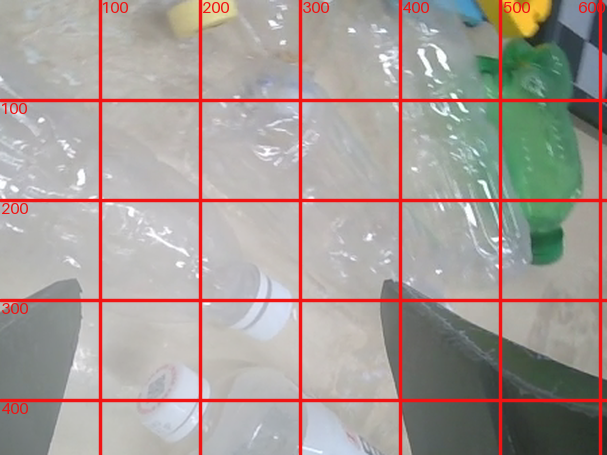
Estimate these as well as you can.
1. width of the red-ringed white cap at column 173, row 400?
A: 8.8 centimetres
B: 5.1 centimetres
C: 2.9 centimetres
C
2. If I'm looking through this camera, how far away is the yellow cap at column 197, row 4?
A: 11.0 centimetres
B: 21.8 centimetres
B
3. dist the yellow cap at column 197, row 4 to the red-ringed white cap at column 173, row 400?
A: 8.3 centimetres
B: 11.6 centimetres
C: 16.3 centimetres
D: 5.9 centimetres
C
